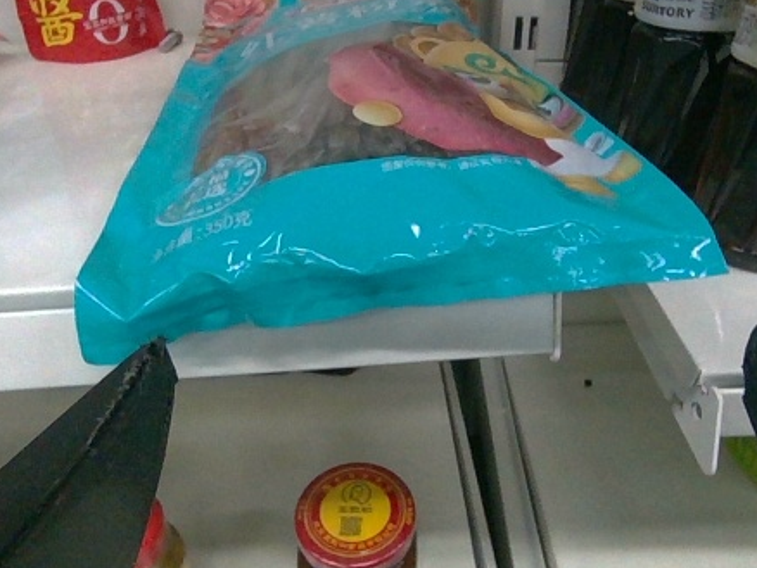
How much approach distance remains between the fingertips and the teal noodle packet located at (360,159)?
5.7in
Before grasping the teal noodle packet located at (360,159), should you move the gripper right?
No
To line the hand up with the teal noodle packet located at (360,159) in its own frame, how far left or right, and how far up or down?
Left 0.8in; down 1.5in
